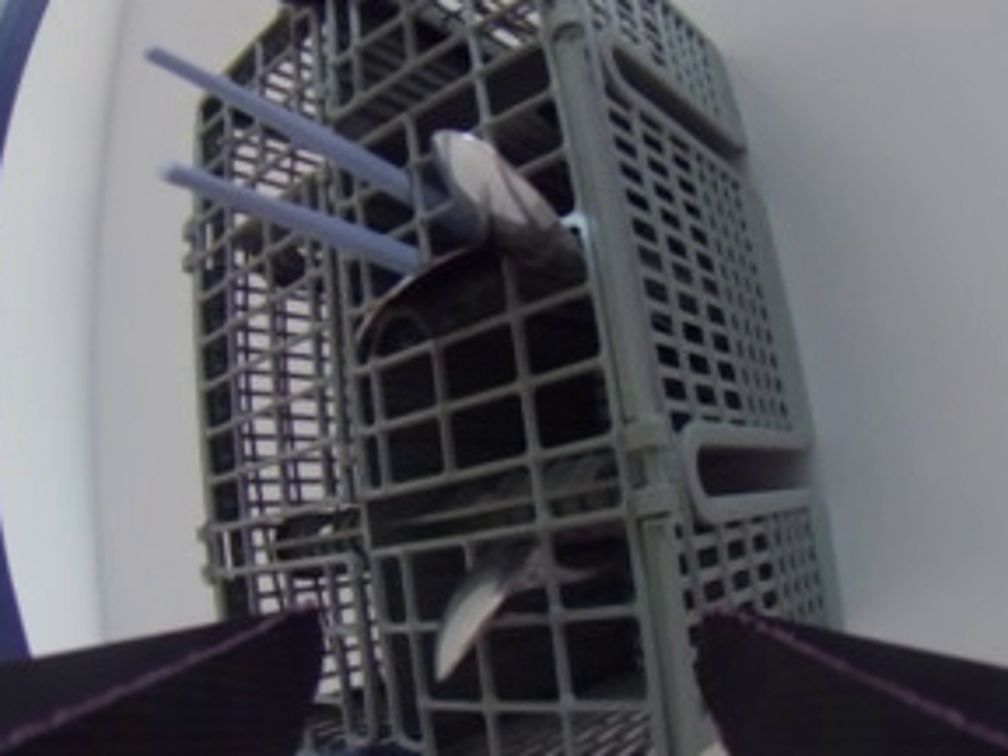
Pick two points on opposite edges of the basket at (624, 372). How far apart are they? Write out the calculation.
Physical size ≈ 17.6 cm
Edge pixels: (200, 381), (782, 298)
Apparent size = sqrt((782 - 200)^2 + (381 - 298)^2) = 588 px
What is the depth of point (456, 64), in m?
0.175
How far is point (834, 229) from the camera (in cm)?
23.0
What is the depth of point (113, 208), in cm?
57.3
